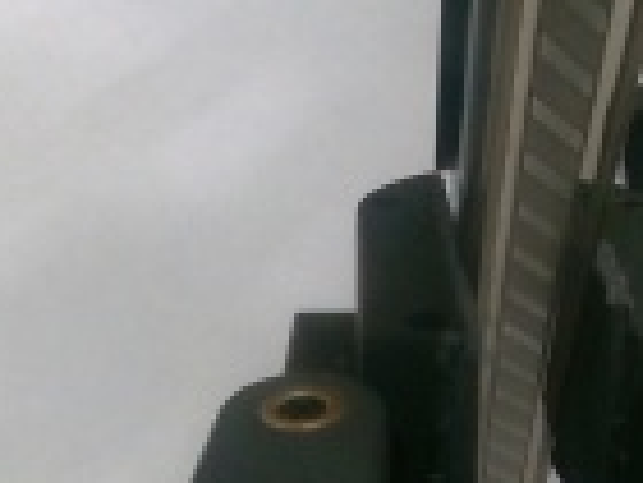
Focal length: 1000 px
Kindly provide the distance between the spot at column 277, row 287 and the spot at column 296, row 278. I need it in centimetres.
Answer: 0.8 cm
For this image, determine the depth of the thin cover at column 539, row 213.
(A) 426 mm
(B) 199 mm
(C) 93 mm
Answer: C
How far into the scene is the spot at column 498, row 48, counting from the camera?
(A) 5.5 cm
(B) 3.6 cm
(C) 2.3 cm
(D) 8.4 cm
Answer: D
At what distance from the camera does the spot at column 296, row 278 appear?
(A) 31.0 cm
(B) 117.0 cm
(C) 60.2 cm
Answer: A
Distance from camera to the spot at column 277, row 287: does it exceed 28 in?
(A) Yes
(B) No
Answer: B
